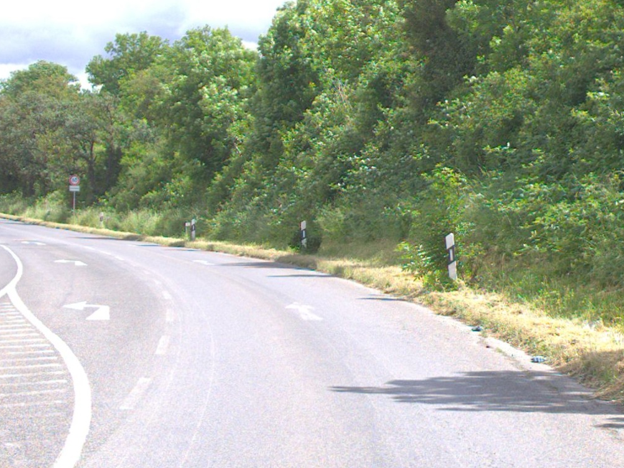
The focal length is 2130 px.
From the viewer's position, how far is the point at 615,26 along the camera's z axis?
3921 cm

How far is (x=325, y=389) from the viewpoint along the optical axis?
58.2ft

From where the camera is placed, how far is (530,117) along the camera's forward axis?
41.7m

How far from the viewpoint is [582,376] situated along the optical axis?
1929 centimetres

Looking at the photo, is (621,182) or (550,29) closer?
(621,182)

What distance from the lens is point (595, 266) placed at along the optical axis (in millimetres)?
29002

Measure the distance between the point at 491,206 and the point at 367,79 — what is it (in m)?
32.8

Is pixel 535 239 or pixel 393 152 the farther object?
pixel 393 152

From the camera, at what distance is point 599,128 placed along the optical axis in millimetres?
36200

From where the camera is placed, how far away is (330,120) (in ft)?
248

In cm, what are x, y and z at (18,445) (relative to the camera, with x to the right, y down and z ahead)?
(-184, 132, 1347)

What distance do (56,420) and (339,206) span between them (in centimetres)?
4698

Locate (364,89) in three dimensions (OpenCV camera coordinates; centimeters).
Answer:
(175, -479, 7123)

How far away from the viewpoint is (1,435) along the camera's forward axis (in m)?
14.1

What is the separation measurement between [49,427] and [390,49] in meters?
58.0

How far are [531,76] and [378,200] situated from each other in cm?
1622

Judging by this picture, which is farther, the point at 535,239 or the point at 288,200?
the point at 288,200

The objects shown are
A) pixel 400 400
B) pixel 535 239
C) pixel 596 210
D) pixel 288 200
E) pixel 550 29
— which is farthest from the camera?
pixel 288 200

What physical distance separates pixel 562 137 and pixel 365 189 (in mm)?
22204

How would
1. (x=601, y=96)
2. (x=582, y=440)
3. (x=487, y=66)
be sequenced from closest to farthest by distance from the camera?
1. (x=582, y=440)
2. (x=601, y=96)
3. (x=487, y=66)

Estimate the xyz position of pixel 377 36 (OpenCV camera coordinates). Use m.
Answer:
(2.20, -6.56, 71.29)

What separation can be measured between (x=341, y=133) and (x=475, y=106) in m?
23.6

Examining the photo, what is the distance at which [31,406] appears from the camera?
52.9 ft
